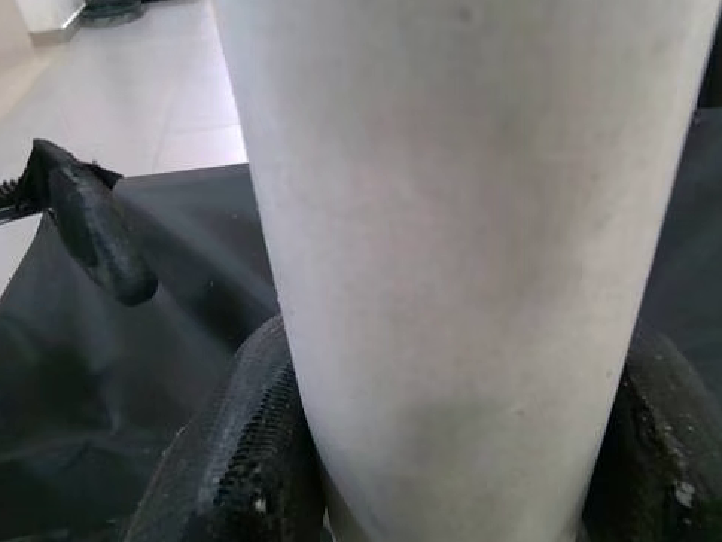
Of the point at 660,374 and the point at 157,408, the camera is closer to the point at 660,374.
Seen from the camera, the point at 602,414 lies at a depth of 0.059 metres.
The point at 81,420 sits 0.231 metres from the camera.
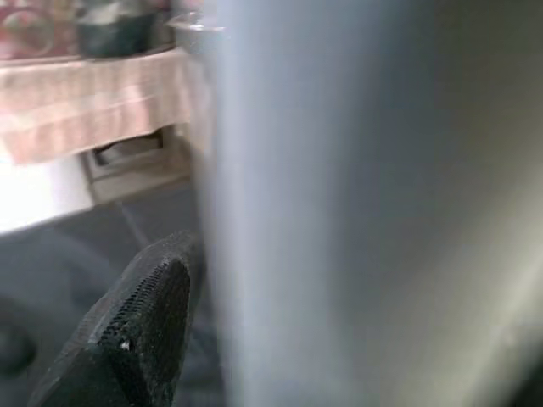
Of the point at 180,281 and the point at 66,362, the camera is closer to the point at 66,362.
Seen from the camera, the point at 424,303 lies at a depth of 0.068 metres.
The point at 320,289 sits 0.065 metres from the camera.
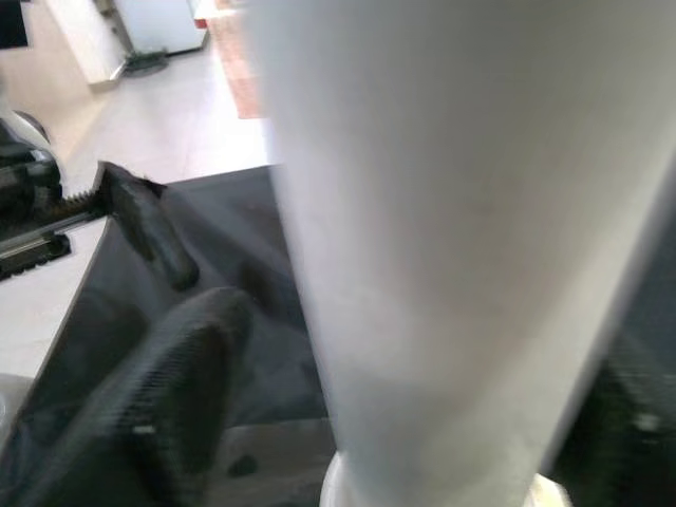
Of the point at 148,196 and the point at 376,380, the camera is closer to the point at 376,380.
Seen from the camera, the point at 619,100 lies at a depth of 0.040 metres.
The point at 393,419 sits 0.062 metres from the camera.
